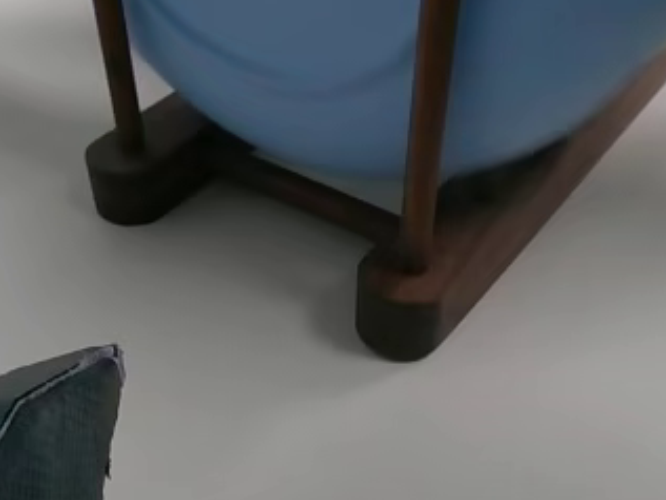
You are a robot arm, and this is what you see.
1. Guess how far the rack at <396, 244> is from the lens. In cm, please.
21.4 cm
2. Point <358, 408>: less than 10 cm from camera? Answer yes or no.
no
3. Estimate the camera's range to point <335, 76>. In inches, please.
7.8 in
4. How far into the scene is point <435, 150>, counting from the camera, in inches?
7.4 in
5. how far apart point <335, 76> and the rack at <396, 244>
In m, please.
0.045 m
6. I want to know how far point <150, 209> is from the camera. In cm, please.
25.0 cm
